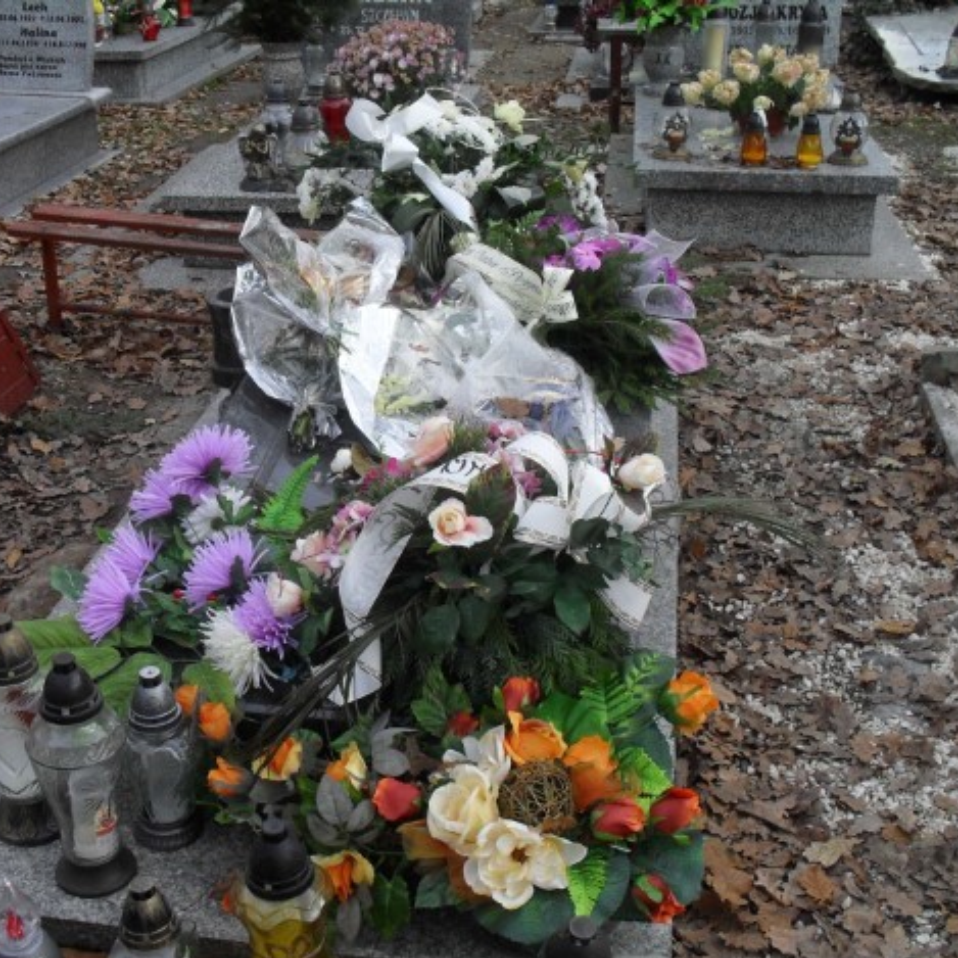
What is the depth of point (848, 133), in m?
4.67
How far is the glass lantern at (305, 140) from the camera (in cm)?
479.1
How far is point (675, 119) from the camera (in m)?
4.73
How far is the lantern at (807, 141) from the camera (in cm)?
414.5
